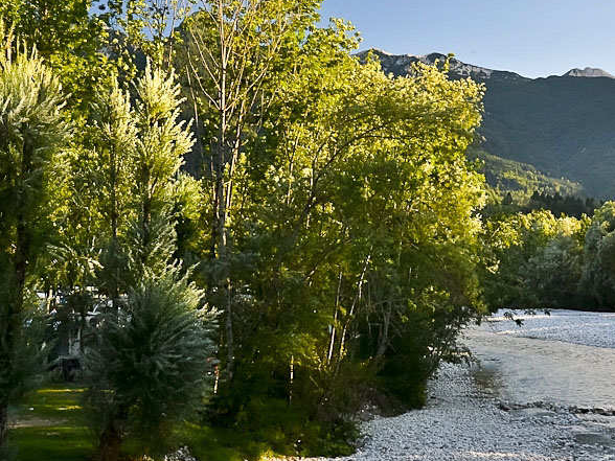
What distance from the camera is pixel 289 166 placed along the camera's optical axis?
2960 centimetres

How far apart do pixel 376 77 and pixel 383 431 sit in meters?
14.3

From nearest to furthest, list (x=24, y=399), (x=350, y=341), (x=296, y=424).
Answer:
(x=24, y=399) → (x=296, y=424) → (x=350, y=341)

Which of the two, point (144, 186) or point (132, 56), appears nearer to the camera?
point (144, 186)

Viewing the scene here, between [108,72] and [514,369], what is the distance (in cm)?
3279

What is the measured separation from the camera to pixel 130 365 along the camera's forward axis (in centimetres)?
1959

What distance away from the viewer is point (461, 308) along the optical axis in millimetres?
37275

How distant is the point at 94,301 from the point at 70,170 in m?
5.56

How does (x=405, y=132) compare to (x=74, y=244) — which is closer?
(x=74, y=244)

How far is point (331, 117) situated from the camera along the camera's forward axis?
29692 millimetres

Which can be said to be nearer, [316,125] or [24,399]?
[24,399]

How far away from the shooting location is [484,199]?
36738mm

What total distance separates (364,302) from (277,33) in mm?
10971

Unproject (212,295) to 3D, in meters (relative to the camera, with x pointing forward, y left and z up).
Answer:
(25.01, 2.84, -1.96)

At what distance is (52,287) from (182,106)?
733cm

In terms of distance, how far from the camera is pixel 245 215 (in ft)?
94.4

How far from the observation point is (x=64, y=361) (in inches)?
1403

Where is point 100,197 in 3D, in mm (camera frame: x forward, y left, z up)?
(22876, 5681, 942)

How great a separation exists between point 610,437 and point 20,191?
21430 millimetres

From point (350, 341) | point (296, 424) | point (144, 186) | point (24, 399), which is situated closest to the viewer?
point (24, 399)

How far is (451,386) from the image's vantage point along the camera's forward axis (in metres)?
42.7

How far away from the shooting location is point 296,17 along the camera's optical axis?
27534mm

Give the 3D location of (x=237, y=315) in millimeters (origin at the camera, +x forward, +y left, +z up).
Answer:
(25798, 2150, -2647)
